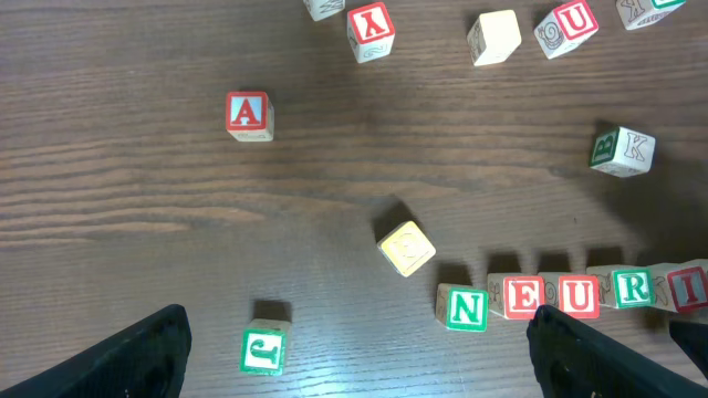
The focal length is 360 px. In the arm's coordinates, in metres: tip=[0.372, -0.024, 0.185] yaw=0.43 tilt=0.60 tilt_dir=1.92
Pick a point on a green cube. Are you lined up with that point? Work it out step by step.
Green cube: at (267, 333)
Where the gripper would land, going straight down: (340, 276)
Gap right in the picture ~ -0.051 m
Gap up in the picture ~ -0.037 m
Picture right, in the arm's axes = (cos(yaw), sin(yaw)) = (cos(0.43), sin(0.43)) = (0.909, 0.417)
Picture up, in the arm's axes = (-sin(yaw), cos(yaw)) = (-0.417, 0.909)
Move = gap right * picture right + gap up * picture up = -0.051 * (0.909, 0.417) + (-0.037) * (-0.417, 0.909) = (-0.031, -0.055) m
Goal = tip + move = (0.372, -0.024) + (-0.031, -0.055) = (0.341, -0.079) m
Length of the move = sqrt((-0.031)**2 + (-0.055)**2) = 0.063 m
Lined up (within 0.02 m)? 0.063 >= 0.02, so no
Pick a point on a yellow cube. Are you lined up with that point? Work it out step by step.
Yellow cube: at (406, 248)
Where the gripper would land, going straight down: (340, 276)
Gap right in the picture ~ 0.047 m
Gap up in the picture ~ 0.024 m
Picture right, in the arm's axes = (cos(yaw), sin(yaw)) = (cos(0.43), sin(0.43)) = (0.909, 0.417)
Picture up, in the arm's axes = (-sin(yaw), cos(yaw)) = (-0.417, 0.909)
Move = gap right * picture right + gap up * picture up = 0.047 * (0.909, 0.417) + 0.024 * (-0.417, 0.909) = (0.033, 0.041) m
Goal = tip + move = (0.372, -0.024) + (0.033, 0.041) = (0.405, 0.017) m
Length of the move = sqrt(0.033**2 + 0.041**2) = 0.053 m
Lined up (within 0.02 m)? 0.053 >= 0.02, so no
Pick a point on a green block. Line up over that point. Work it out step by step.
Green block: at (633, 283)
Where the gripper would land, going straight down: (340, 276)
Gap right in the picture ~ 0.213 m
Gap up in the picture ~ -0.001 m
Picture right, in the arm's axes = (cos(yaw), sin(yaw)) = (cos(0.43), sin(0.43)) = (0.909, 0.417)
Picture up, in the arm's axes = (-sin(yaw), cos(yaw)) = (-0.417, 0.909)
Move = gap right * picture right + gap up * picture up = 0.213 * (0.909, 0.417) + (-0.001) * (-0.417, 0.909) = (0.194, 0.088) m
Goal = tip + move = (0.372, -0.024) + (0.194, 0.088) = (0.566, 0.064) m
Length of the move = sqrt(0.194**2 + 0.088**2) = 0.213 m
Already lined up (within 0.02 m)? 0.213 >= 0.02, so no
